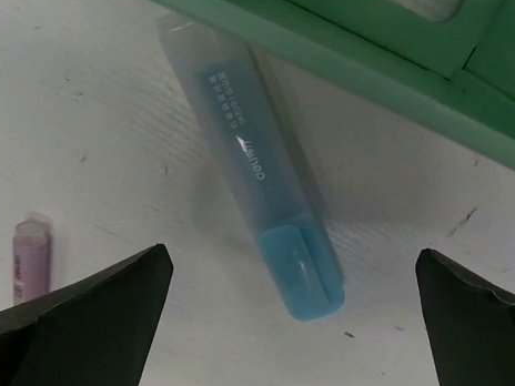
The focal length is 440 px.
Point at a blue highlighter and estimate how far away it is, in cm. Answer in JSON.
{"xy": [213, 65], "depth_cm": 13.0}
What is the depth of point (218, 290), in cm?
17.9
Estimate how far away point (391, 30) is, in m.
0.128
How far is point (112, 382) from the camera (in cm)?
10.6
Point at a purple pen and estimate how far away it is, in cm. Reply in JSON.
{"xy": [30, 241], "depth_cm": 16.7}
